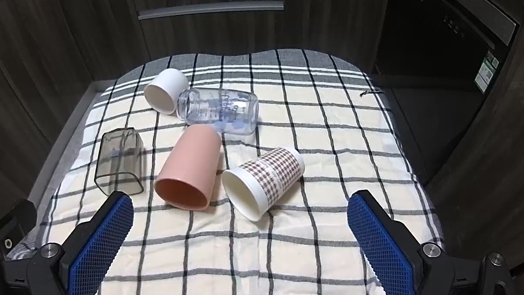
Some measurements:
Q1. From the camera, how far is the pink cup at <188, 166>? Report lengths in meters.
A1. About 0.325 m.

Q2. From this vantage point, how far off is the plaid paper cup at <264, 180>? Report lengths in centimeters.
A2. It's about 31.0 cm away.

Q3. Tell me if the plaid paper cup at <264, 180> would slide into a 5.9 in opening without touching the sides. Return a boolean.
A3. True

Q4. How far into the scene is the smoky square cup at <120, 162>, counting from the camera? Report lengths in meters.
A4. It's roughly 0.349 m from the lens.

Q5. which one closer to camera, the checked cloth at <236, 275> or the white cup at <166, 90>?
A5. Pretty sure it's the checked cloth.

